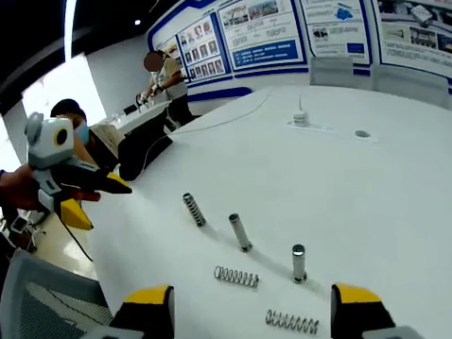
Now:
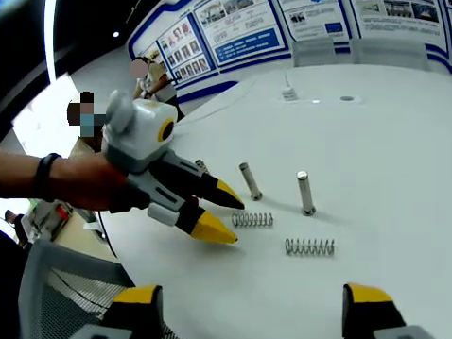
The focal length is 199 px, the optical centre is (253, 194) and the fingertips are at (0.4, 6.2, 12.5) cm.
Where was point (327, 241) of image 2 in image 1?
[311, 320]
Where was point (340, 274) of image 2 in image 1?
out of view
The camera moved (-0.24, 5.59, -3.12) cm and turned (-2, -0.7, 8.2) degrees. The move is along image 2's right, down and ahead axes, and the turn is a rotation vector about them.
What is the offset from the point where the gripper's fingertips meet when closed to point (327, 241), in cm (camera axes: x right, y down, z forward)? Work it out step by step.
Match in image 1: (311, 320)
Lens distortion: too large to triangulate
Estimated depth ≈ 18.8 cm
Right of the camera ≈ 7.5 cm
Down from the camera ≈ 4.7 cm
Offset = (right, down, depth) − fingertips = (7.5, 4.7, 18.8) − (0.4, 6.2, 12.5) = (7.1, -1.5, 6.3) cm
Would closing now pinch that exact spot? no
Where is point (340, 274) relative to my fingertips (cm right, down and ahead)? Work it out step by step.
Match in image 1: out of view, so can't triangulate
Estimated depth ≈ 16.6 cm
Right of the camera ≈ 8.3 cm
Down from the camera ≈ 7.6 cm
Offset = (right, down, depth) − fingertips = (8.3, 7.6, 16.6) − (0.4, 6.2, 12.5) = (7.9, 1.4, 4.1) cm
Would closing now pinch that exact spot? no
